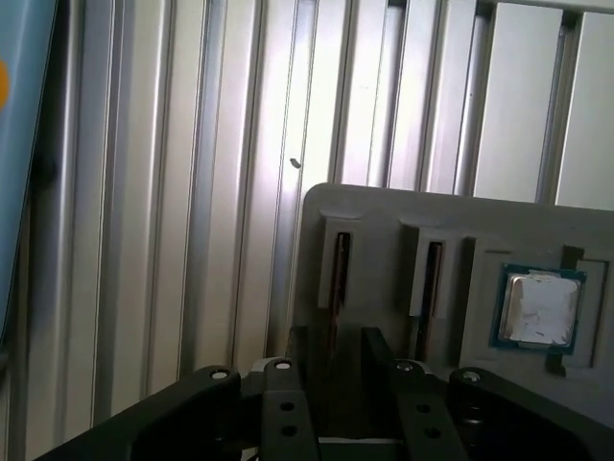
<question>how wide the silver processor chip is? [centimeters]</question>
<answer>My estimate is 3.2 centimetres.</answer>
